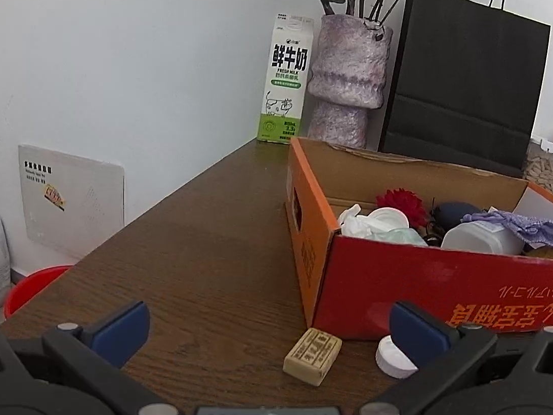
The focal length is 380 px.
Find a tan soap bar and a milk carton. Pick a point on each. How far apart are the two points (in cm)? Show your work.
Tan soap bar: pixel (314, 356), depth: about 18.9 cm
Milk carton: pixel (286, 79), depth: about 62.7 cm
Gap across the image: about 30.3 cm
Depth gap = 62.7 - 18.9 = 43.8 cm
Total distance = sqrt(gap across the image^2 + depth gap^2) = sqrt(30.3^2 + 43.8^2) = 53.3 cm
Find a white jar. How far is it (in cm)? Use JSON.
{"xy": [481, 239], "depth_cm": 22.5}
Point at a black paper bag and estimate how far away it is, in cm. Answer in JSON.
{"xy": [466, 84], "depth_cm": 54.1}
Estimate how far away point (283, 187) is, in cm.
46.0
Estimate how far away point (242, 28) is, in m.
0.703
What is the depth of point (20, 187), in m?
1.025
